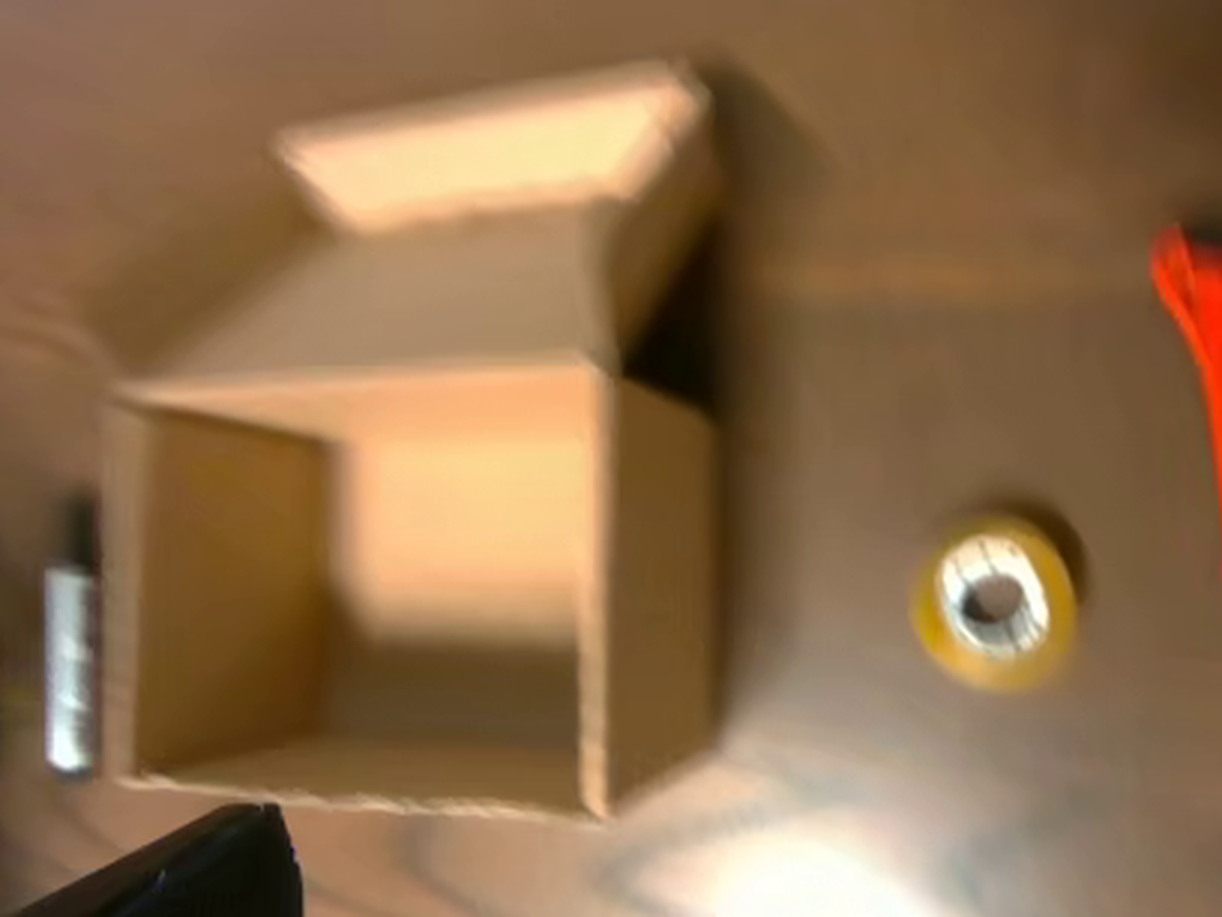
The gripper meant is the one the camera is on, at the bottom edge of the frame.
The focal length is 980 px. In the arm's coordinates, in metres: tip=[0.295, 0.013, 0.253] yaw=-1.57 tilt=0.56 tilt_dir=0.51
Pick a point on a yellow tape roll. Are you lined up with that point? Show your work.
Yellow tape roll: pixel (992, 600)
Where the gripper would land: (970, 656)
Gap right in the image ≈ 0.006 m
Gap up in the image ≈ 0.018 m
Image right, in the arm's axes = (cos(yaw), sin(yaw)) = (cos(-1.57), sin(-1.57)) = (0.001, -1.000)
Image up, in the arm's axes = (-sin(yaw), cos(yaw)) = (1.000, 0.001)
Move = gap right × image right + gap up × image up = 0.006 × (0.001, -1.000) + 0.018 × (1.000, 0.001) = (0.018, -0.006) m
New position = tip + move = (0.295, 0.013) + (0.018, -0.006) = (0.313, 0.007) m
Length of the move = √(0.018² + (-0.006)²) = 0.019 m
Lined up (within 0.02 m)? 0.019 < 0.02, so yes
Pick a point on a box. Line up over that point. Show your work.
Box: pixel (414, 600)
Where the gripper would land: (970, 656)
Gap right in the image ≈ -0.239 m
Gap up in the image ≈ 0.013 m
Image right, in the arm's axes = (cos(yaw), sin(yaw)) = (cos(-1.57), sin(-1.57)) = (0.001, -1.000)
Image up, in the arm's axes = (-sin(yaw), cos(yaw)) = (1.000, 0.001)
Move = gap right × image right + gap up × image up = -0.239 × (0.001, -1.000) + 0.013 × (1.000, 0.001) = (0.013, 0.239) m
New position = tip + move = (0.295, 0.013) + (0.013, 0.239) = (0.308, 0.252) m
Length of the move = √(0.013² + 0.239²) = 0.239 m
Lined up before moving (within 0.02 m)? 0.239 ≥ 0.02, so no
